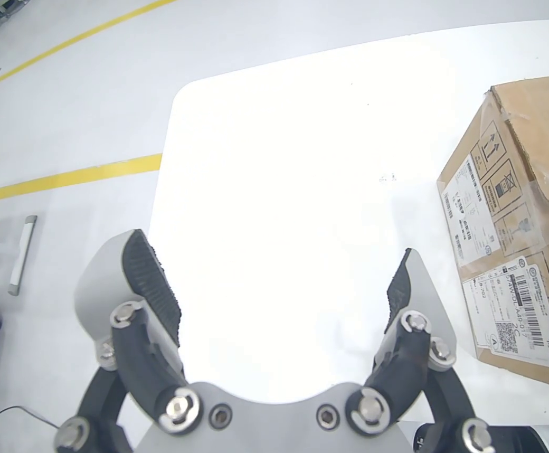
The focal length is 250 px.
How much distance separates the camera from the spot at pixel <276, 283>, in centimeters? 36.6
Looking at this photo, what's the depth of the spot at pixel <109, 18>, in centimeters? 194.7
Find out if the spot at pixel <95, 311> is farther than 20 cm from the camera Nope
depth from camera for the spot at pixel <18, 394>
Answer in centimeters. 112.6
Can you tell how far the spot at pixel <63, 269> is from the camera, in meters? 1.297
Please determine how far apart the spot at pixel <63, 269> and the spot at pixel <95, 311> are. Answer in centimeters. 163.2
